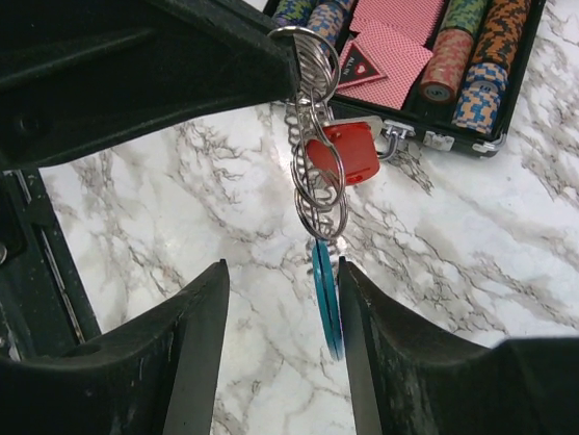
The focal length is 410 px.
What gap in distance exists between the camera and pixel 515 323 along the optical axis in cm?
37.6

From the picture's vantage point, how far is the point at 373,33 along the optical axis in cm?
45.7

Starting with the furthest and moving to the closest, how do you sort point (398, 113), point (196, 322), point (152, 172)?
1. point (152, 172)
2. point (398, 113)
3. point (196, 322)

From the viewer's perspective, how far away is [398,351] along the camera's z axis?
0.070m

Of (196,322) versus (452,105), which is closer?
(196,322)

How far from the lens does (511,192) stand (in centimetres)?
41.1

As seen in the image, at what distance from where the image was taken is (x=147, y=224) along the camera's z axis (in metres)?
0.470

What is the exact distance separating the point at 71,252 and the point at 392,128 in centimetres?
38.6

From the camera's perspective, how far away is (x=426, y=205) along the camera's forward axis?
1.383 feet

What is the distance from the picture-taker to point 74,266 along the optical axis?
47.4cm

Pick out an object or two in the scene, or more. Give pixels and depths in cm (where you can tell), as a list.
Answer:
- red key (345,152): 13.6 cm
- keyring (317,188)

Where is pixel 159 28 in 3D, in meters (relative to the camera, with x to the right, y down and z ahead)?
(-0.030, -0.043, 0.093)

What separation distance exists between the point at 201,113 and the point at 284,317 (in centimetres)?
33.1

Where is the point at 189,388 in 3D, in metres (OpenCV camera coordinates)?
(-0.023, 0.040, 0.096)

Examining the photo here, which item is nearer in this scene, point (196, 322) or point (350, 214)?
point (196, 322)

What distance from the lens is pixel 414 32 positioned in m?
0.453

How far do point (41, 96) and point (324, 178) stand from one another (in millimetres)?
85

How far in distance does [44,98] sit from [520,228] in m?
0.417
